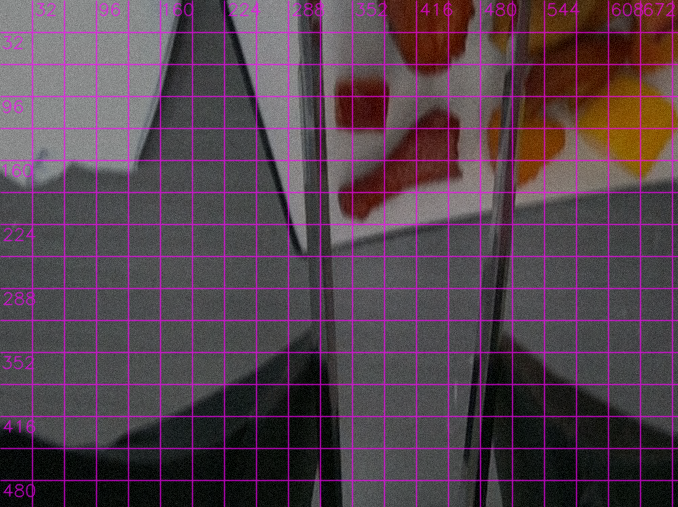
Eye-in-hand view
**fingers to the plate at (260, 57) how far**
14.5 cm

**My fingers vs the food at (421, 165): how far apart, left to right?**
0.5 cm to the right

